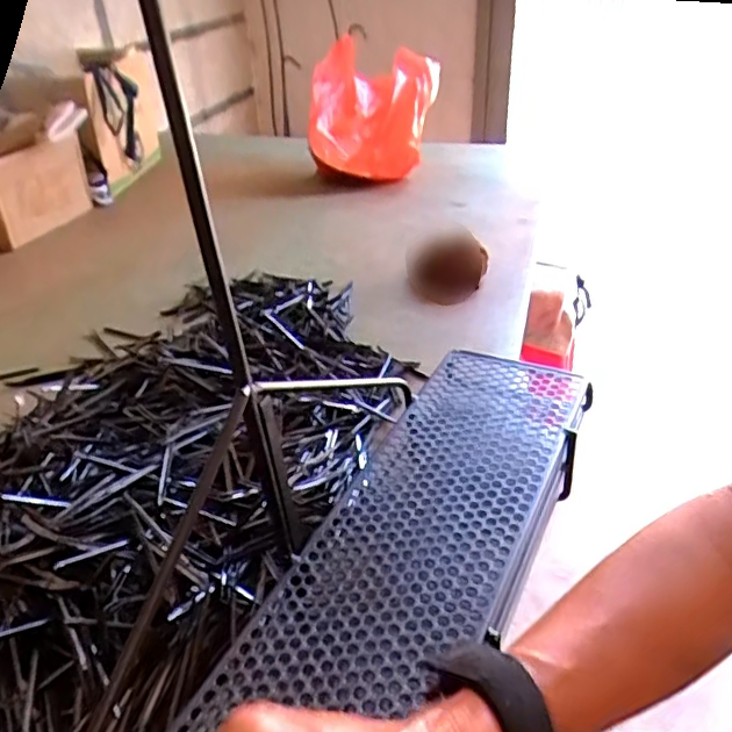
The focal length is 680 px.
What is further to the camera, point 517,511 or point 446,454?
point 446,454

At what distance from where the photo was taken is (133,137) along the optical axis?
129.1 cm

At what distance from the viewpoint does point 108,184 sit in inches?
48.42

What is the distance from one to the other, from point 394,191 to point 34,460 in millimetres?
798

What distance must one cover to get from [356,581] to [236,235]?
70.5 cm

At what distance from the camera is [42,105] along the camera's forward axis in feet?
3.760

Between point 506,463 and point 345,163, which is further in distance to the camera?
point 345,163

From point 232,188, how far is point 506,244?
710 millimetres

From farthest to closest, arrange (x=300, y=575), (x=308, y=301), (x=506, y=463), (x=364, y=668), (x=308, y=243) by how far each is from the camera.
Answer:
(x=308, y=243) > (x=308, y=301) > (x=506, y=463) > (x=300, y=575) > (x=364, y=668)

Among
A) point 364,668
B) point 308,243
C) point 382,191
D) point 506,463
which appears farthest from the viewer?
point 382,191

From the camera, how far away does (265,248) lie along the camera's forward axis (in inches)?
40.93

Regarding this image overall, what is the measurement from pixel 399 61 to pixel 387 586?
3.168ft

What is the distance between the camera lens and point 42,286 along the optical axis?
1.071 metres

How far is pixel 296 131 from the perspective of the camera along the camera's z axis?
65.03 inches

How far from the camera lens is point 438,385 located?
2.084ft

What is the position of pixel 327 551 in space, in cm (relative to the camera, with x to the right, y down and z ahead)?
(-2.8, 13.3, 48.3)

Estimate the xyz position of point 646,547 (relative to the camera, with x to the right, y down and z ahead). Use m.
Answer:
(0.135, 0.087, 0.324)

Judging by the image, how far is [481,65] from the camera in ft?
4.369

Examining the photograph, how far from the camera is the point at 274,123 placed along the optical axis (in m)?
1.715

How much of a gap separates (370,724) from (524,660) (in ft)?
0.231

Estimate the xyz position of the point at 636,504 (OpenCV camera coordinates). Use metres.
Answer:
(0.479, 0.246, 1.197)

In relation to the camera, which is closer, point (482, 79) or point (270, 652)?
point (270, 652)

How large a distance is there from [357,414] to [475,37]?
95.6cm
